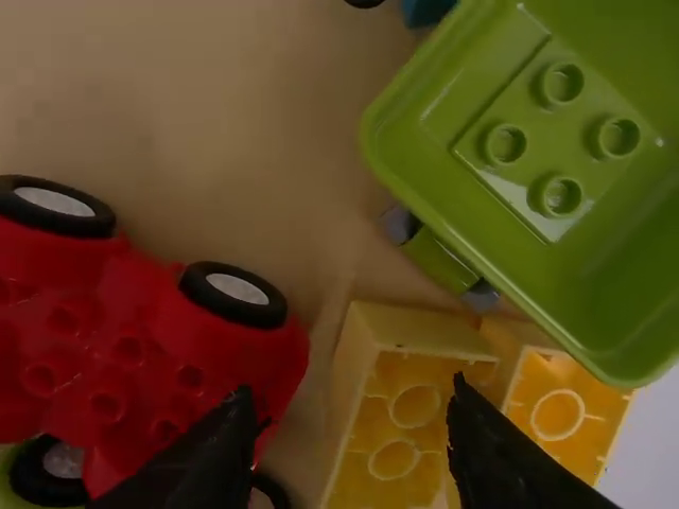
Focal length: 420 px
- Given the green tub at x=424, y=127 and the spot at pixel x=289, y=165, return the one farther from the camera.
[A] the green tub at x=424, y=127
[B] the spot at pixel x=289, y=165
- B
- What's the camera's distance to the spot at pixel x=114, y=453?
[A] 9.2 cm
[B] 16.2 cm
[C] 28.3 cm
- A
- Compared with the spot at pixel x=626, y=378, is the spot at pixel x=153, y=154 closer to the camera?
[A] No
[B] Yes
- A
- What's the as-the-crow-flies distance from the spot at pixel x=153, y=154 to the green tub at x=424, y=127?
[A] 2.7 cm
[B] 1.6 cm
[C] 4.5 cm
[D] 7.5 cm
- D
- Find out if the spot at pixel x=646, y=330 is farther than 10 cm from the camera
[A] Yes
[B] No
- B
